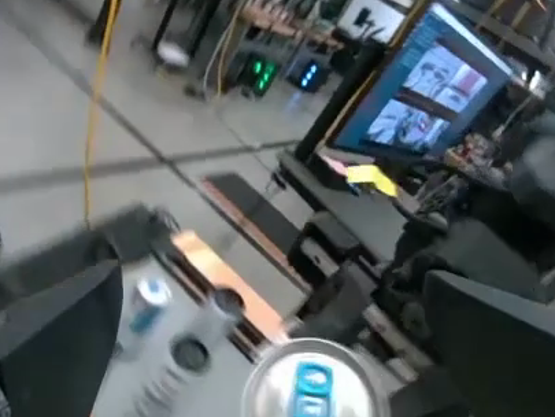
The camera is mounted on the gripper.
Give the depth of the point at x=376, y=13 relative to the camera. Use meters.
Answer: 4.80 metres
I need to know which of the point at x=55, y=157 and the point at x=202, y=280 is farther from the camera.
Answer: The point at x=55, y=157
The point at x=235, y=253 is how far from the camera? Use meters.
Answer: 2.58 metres
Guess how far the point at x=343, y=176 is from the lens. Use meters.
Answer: 1.30 metres
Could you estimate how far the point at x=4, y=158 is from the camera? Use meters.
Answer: 2.14 metres
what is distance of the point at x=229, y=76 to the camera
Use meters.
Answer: 4.71 metres
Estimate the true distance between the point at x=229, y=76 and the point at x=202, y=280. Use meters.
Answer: 4.15 metres
